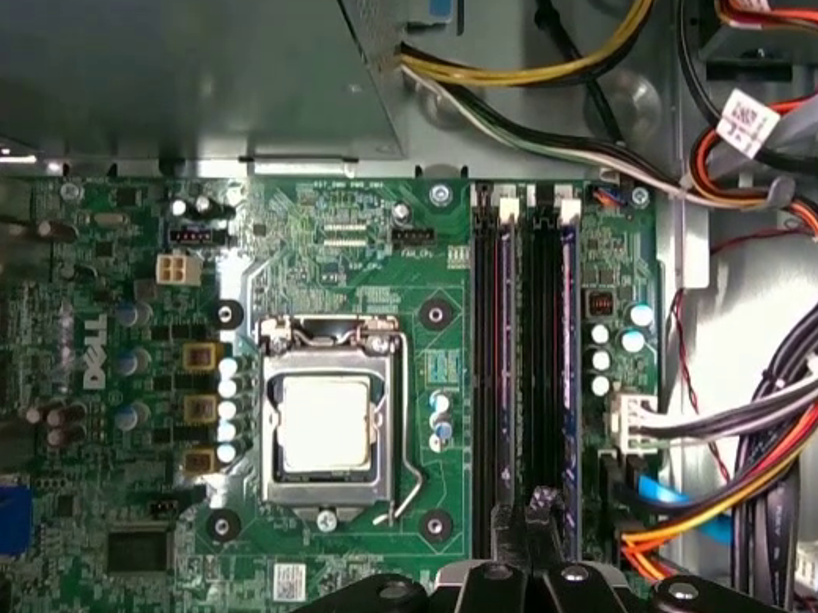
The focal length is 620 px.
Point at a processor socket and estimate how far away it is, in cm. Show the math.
Pixel: (327, 423)
Edges: (332, 316), (332, 508)
Apparent size = 508 − 316 = 192 px
True size ≈ 6.7 cm
Distance = focal length × true size / apparent size = 620 × 6.7 / 192 = 21.6 cm
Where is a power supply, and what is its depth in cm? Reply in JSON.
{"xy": [172, 27], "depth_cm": 12.4}
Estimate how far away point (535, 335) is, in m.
0.219
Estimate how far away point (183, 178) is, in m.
0.223
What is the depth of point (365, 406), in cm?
21.7
